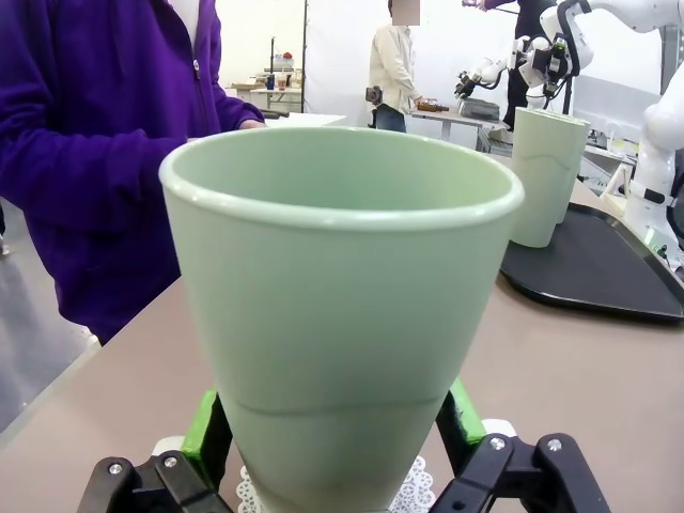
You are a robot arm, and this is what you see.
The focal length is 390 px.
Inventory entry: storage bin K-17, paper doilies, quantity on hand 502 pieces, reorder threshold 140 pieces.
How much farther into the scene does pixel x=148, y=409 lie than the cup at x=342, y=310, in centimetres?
Approx. 14.0cm

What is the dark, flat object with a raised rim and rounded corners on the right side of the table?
A black serving tray

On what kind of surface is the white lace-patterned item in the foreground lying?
It is lying on a plain brownish tabletop.

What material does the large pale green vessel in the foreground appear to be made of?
Smooth, rigid plastic

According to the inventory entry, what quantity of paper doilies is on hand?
502 pieces

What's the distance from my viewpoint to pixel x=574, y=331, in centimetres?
Approx. 28.9cm

